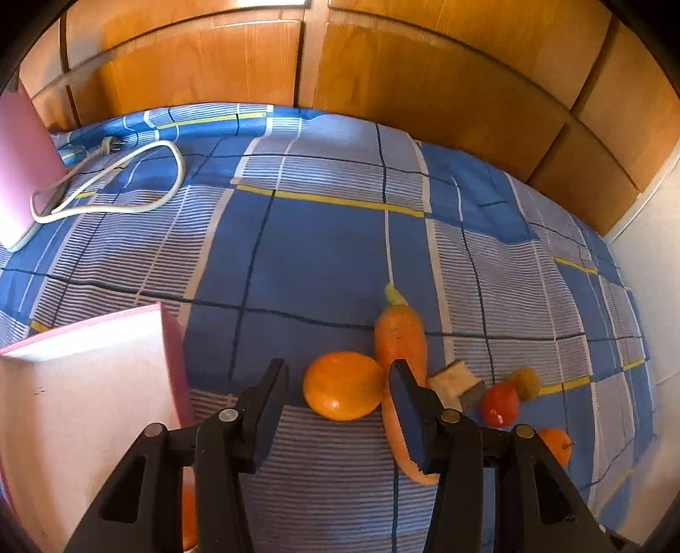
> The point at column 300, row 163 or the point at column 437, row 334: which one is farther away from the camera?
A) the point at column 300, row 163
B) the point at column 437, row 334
A)
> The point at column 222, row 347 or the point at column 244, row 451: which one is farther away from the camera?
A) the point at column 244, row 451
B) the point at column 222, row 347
B)
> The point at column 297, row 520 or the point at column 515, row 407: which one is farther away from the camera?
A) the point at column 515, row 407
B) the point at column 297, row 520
A)
